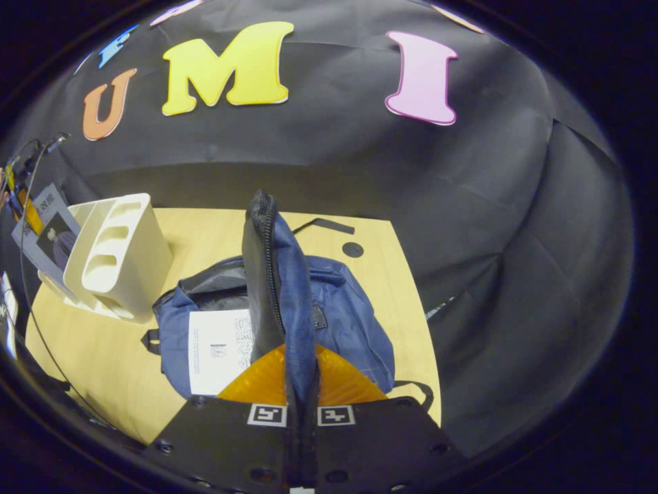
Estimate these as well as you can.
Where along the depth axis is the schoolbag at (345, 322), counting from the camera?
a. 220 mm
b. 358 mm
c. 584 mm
b
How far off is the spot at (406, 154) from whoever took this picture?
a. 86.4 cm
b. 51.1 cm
b
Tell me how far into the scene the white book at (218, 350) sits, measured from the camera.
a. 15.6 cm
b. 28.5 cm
b
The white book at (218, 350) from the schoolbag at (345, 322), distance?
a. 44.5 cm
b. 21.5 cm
b
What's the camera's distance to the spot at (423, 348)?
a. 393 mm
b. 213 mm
a
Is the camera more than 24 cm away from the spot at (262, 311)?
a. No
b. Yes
a
